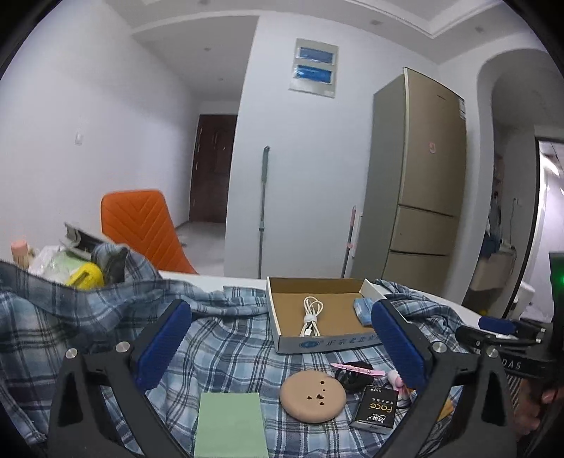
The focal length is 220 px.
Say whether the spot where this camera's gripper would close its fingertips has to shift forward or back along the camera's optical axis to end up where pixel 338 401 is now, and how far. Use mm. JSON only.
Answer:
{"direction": "forward", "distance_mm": 66}

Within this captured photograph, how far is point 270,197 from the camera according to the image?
1.445m

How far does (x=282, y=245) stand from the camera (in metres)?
1.531

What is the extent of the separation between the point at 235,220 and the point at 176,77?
104.30 inches

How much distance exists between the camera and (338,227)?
1.523m

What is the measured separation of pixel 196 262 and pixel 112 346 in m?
2.292

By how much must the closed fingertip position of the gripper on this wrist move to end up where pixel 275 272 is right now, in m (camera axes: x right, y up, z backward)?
(-0.046, -0.223, -1.447)

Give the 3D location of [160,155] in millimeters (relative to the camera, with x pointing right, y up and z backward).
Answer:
(-1681, 1137, -2502)

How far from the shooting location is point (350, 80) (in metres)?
1.241

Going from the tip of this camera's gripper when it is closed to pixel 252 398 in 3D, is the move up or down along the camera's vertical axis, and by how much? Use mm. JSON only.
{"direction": "down", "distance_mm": 152}

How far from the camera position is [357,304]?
1.401 ft

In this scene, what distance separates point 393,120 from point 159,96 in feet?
8.806

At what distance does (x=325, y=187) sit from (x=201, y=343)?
134.2cm

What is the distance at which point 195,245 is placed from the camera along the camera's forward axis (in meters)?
2.896

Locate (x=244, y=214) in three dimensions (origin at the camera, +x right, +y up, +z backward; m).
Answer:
(-0.257, 0.159, -1.460)

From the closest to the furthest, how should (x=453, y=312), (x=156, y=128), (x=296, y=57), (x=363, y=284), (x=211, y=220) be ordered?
1. (x=453, y=312)
2. (x=363, y=284)
3. (x=296, y=57)
4. (x=156, y=128)
5. (x=211, y=220)

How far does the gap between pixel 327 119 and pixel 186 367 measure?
1.545 metres

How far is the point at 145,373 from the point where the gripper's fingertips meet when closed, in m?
0.091

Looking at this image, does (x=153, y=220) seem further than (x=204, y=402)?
Yes

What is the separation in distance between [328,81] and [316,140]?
0.484 metres

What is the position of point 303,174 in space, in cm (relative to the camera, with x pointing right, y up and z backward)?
(14.8, 42.4, -142.0)

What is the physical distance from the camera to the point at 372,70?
3.982ft

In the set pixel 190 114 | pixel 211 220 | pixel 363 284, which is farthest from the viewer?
pixel 211 220

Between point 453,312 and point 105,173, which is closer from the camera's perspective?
point 453,312

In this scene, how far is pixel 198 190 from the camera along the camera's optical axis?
153.42 inches

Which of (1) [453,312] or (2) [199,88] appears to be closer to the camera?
(1) [453,312]

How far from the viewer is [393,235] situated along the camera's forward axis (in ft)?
3.411
